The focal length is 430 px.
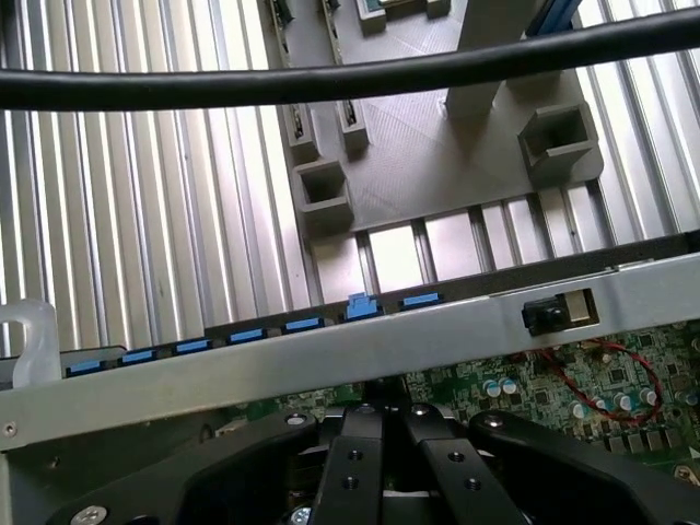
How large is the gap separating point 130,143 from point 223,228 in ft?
0.337

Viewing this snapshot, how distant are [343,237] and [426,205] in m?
0.061

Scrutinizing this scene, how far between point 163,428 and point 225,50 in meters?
0.273

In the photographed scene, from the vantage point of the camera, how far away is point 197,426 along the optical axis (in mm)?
253

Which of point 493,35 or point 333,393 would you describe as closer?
point 493,35

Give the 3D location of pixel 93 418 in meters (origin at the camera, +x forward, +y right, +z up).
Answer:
(0.127, -0.077, -0.045)

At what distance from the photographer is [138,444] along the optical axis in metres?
0.196

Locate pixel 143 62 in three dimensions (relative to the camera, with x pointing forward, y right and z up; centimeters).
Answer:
(33.7, -16.2, 16.2)

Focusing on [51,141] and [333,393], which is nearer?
[333,393]

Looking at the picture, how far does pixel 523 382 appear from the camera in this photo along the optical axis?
25.8cm

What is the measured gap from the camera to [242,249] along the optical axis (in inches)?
12.23

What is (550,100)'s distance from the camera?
0.291 metres

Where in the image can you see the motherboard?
(591, 382)

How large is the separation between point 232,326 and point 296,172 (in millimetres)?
112

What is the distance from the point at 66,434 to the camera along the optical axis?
0.128m

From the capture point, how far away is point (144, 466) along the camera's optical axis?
7.81 inches

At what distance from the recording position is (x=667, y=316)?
114 mm

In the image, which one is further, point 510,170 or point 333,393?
point 510,170
